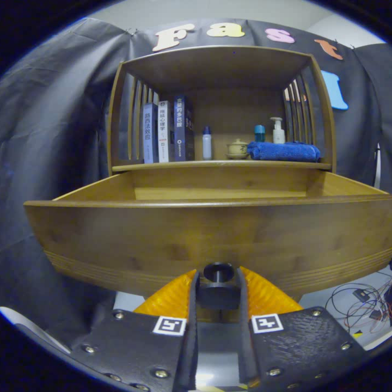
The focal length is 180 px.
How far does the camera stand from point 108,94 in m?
0.745

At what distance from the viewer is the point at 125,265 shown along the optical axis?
0.526 ft

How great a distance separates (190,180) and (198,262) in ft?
1.154

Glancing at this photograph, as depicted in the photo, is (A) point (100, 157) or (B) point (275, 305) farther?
(A) point (100, 157)

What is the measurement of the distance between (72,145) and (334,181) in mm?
954

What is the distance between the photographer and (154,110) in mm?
549

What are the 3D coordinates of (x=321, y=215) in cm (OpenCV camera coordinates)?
(10.0, 1.7, 11.7)

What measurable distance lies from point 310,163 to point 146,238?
0.387 metres

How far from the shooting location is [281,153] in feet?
1.258

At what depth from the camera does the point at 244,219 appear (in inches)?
5.01

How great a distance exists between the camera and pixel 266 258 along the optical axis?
0.440 ft

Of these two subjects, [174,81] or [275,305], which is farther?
[174,81]

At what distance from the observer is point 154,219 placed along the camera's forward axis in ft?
0.454

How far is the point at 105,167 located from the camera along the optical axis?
0.806m

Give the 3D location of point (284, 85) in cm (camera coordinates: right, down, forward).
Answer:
(33.5, -52.5, 52.2)

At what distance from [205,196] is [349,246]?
390 millimetres

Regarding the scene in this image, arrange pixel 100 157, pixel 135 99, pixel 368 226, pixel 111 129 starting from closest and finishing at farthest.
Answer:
pixel 368 226 → pixel 111 129 → pixel 135 99 → pixel 100 157

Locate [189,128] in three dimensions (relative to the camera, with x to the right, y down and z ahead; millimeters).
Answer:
(-30, -278, 604)

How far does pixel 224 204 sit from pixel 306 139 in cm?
49.2

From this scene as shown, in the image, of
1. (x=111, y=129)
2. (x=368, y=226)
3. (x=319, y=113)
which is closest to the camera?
(x=368, y=226)

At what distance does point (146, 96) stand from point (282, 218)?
67.2cm

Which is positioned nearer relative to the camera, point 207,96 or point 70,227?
point 70,227

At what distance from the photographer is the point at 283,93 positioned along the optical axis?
564 millimetres
